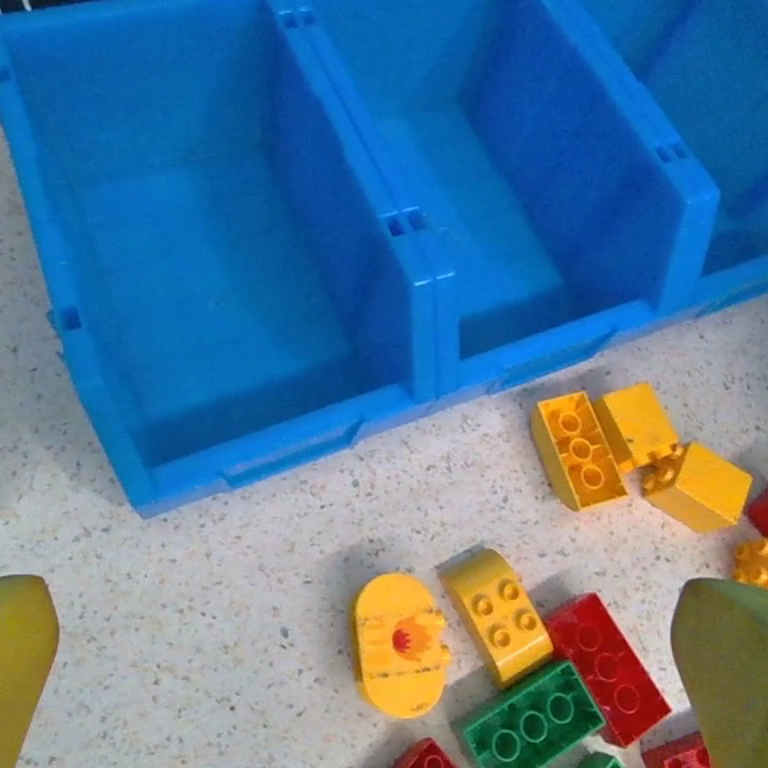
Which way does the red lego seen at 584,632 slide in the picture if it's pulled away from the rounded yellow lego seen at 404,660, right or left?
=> Right.
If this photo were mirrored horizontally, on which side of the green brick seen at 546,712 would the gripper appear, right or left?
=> Right.
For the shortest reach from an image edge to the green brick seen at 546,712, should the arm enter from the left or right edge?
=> Right.
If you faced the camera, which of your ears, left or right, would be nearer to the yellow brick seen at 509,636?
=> Left.
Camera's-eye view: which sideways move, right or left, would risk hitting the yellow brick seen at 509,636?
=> Right.
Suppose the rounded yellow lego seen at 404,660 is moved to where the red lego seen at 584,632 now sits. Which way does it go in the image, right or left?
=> Right.
